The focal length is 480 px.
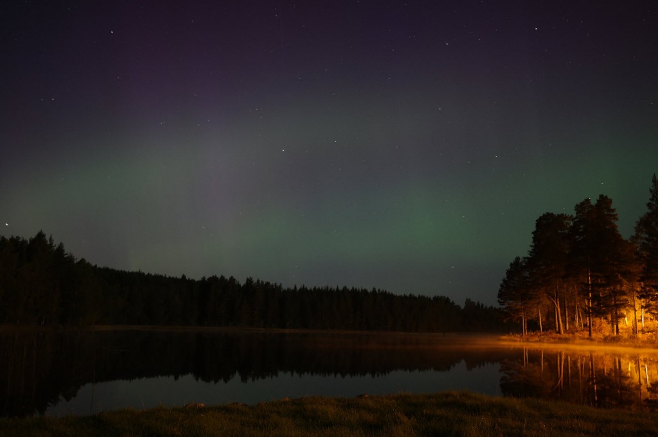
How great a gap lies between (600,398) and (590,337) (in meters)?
34.5

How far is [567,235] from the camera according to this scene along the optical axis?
2153 inches

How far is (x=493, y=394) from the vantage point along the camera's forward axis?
22594 mm

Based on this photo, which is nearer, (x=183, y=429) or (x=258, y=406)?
(x=183, y=429)

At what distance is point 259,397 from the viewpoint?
2317 centimetres

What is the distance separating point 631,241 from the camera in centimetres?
5922

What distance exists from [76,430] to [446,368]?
28.5 metres

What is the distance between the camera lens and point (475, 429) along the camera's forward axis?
1216cm

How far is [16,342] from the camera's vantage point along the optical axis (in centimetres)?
5175

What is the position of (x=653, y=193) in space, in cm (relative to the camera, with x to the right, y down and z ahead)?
(2870, -221, 4272)

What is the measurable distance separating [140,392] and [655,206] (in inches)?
1711

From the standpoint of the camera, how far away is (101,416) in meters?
13.9

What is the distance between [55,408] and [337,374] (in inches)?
680

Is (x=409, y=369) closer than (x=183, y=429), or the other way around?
(x=183, y=429)

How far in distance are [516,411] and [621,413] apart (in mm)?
3327

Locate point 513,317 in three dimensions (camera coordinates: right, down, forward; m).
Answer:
(28.63, 15.34, 74.94)

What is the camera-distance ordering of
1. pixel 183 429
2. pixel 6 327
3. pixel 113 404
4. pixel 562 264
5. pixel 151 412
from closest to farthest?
pixel 183 429, pixel 151 412, pixel 113 404, pixel 562 264, pixel 6 327

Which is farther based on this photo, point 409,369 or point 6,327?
point 6,327

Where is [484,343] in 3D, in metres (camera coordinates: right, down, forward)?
(21.90, 17.61, 67.94)

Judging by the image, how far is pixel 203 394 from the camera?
79.5 ft

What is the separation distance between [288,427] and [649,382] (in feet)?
68.2

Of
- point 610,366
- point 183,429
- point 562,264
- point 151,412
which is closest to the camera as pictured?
point 183,429

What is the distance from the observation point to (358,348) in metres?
59.1
